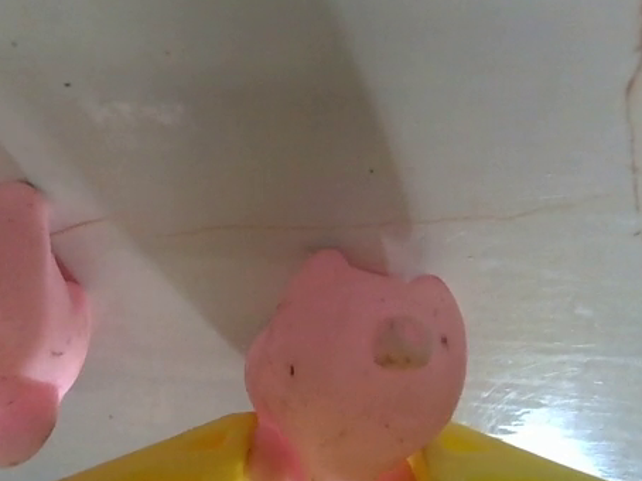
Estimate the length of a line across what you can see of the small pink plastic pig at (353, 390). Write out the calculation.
Physical size ≈ 2.8 cm
Opposite edges: (247, 363), (449, 415)
Apparent size = √((449 − 247)² + (415 − 363)²) = 209 px
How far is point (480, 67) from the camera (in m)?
0.068
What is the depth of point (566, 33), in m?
0.065
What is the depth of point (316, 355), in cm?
6.9
